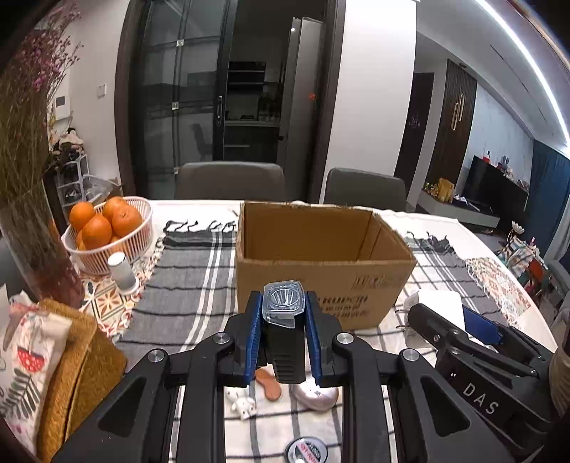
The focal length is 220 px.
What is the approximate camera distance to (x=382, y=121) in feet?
4.234

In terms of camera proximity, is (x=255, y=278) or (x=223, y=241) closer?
(x=255, y=278)

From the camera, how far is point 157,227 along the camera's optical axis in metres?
0.520

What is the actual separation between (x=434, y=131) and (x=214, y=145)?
8.723ft

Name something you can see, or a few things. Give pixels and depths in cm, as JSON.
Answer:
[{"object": "open box", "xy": [322, 265], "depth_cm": 22.9}]

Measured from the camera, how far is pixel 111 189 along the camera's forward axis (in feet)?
4.072

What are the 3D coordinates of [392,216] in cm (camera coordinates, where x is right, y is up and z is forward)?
(40.3, 9.5, 72.7)

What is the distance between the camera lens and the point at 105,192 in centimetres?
119.9

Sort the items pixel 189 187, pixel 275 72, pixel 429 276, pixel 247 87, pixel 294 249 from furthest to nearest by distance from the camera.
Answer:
1. pixel 247 87
2. pixel 275 72
3. pixel 189 187
4. pixel 429 276
5. pixel 294 249

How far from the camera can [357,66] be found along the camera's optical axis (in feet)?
3.439

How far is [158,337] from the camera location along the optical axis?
0.277 meters

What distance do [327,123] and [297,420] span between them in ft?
4.970

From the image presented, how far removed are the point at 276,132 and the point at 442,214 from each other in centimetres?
261.9

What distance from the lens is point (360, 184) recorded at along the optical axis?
2.553 ft

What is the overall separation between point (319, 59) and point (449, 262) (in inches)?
62.30

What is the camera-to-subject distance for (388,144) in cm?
139.2

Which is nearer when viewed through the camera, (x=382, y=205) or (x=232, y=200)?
(x=232, y=200)

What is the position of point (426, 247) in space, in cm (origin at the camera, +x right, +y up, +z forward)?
(44.5, -1.6, 57.3)
